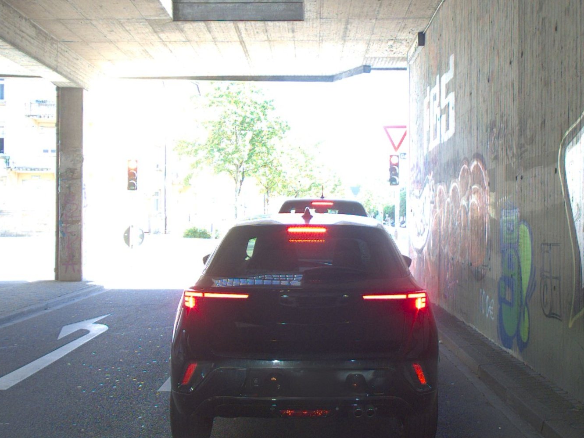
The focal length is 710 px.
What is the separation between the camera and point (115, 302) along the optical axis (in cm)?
1285

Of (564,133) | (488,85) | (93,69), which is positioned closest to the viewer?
(564,133)

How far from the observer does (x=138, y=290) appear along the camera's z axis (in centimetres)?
1497

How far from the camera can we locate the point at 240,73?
17159mm

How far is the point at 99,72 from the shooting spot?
16.7m

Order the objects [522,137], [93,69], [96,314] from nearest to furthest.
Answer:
[522,137], [96,314], [93,69]

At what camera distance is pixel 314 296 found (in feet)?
13.7

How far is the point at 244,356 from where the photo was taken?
4334 mm

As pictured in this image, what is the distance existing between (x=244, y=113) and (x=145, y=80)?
38970 millimetres

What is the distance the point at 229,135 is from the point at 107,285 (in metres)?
43.5

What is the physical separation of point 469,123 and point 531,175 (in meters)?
2.92

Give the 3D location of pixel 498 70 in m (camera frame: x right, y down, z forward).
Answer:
(2.44, -1.67, 8.24)

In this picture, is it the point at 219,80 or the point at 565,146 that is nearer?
the point at 565,146

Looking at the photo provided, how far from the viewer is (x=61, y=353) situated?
8.06 meters

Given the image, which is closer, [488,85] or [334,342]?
[334,342]

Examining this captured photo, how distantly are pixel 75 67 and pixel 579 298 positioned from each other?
39.7ft

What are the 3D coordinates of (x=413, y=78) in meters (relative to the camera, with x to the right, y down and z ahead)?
(2.63, -2.89, 15.14)

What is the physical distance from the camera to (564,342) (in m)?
6.08

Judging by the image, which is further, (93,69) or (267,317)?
(93,69)

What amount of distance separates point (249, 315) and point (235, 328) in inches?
5.4

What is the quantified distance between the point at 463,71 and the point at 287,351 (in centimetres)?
696

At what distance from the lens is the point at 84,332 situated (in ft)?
31.4

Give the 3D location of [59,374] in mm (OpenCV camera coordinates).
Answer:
(-2247, 1439, 7051)
